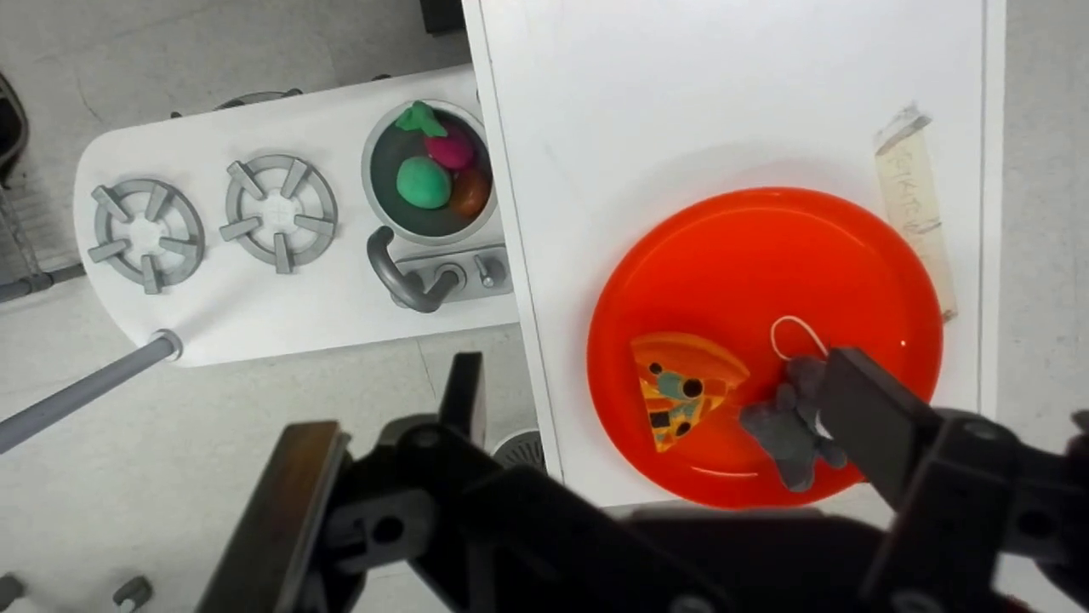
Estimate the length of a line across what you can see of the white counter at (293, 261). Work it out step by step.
Physical size ≈ 30.7 cm
Edge pixels: (269, 100), (307, 350)
Size in pixels = sqrt((307 - 269)^2 + (350 - 100)^2) = 253 px
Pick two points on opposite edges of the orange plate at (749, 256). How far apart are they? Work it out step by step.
Physical size ≈ 18.3 cm
Edge pixels: (649, 479), (872, 214)
Size in pixels = sqrt((872 - 649)^2 + (479 - 214)^2) = 346 px
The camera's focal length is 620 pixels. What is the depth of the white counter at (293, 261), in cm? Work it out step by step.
Distance from the camera = focal length * physical size / size in pixels = 620 * 30.7 / 253 = 75.2 cm
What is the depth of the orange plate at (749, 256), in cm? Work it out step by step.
Distance from the camera = focal length * physical size / size in pixels = 620 * 18.3 / 346 = 32.8 cm
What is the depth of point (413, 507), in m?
0.11
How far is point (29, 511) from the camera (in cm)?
148.1
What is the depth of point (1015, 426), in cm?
120.4
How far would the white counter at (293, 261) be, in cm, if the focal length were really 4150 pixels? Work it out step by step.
Distance from the camera = focal length * physical size / size in pixels = 4150 * 30.7 / 253 = 503.6 cm
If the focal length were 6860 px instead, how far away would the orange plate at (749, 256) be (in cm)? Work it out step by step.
Distance from the camera = focal length * physical size / size in pixels = 6860 * 18.3 / 346 = 362.8 cm
